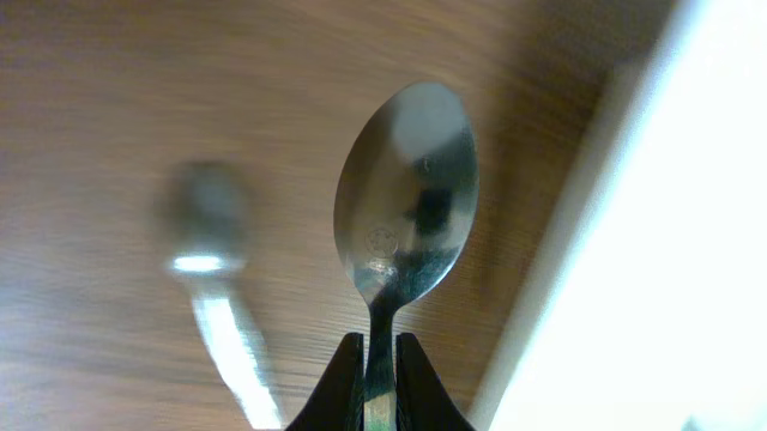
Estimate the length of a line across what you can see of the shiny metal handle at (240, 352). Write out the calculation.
True size ≈ 2.4 cm
Edges: (216, 364), (263, 341)
Size in the image = √((263 - 216)² + (364 - 341)²) = 52 px
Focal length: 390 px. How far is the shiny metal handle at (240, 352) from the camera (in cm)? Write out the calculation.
Depth = focal length × true size / size in the image = 390 × 2.4 / 52 = 18.0 cm
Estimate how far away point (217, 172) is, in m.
0.155
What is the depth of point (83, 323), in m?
0.158
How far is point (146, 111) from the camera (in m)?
0.144
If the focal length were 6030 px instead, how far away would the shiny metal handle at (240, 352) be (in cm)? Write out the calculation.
Depth = focal length × true size / size in the image = 6030 × 2.4 / 52 = 278.3 cm
